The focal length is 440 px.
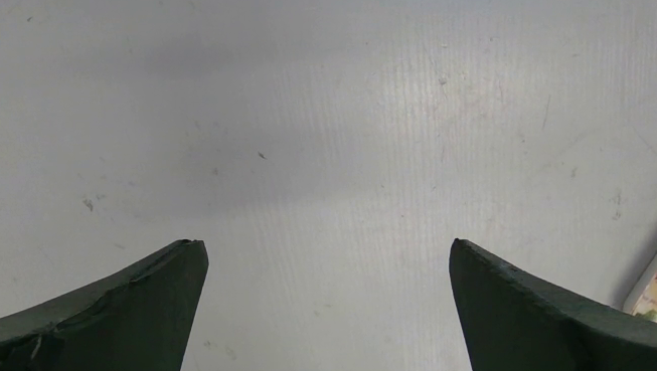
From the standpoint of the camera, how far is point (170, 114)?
0.303 m

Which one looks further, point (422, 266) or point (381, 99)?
point (422, 266)

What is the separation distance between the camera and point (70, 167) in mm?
313

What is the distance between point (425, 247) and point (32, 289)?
31.0 cm

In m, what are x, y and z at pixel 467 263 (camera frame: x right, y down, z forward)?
(0.042, 0.024, 0.130)

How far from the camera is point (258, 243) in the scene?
1.087 ft

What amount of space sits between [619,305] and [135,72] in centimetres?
41.1

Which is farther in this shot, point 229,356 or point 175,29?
point 229,356

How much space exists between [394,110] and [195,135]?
0.140 meters

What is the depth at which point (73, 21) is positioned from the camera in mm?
286

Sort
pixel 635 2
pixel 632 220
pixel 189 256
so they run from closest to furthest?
pixel 189 256 → pixel 635 2 → pixel 632 220

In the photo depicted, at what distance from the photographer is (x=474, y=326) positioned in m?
0.123

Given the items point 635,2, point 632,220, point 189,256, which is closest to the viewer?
point 189,256

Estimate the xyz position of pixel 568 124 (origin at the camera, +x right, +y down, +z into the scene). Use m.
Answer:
(0.171, -0.044, 0.309)

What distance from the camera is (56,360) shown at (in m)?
0.071

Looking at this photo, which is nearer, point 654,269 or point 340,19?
point 340,19

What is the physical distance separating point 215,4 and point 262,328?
0.243m

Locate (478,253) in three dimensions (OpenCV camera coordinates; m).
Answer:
(0.043, 0.020, 0.125)

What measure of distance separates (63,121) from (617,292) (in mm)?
441

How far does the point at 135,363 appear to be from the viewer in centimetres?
9.9

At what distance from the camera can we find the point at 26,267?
335 millimetres

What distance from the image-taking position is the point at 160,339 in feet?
0.370

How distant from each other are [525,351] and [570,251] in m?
0.288
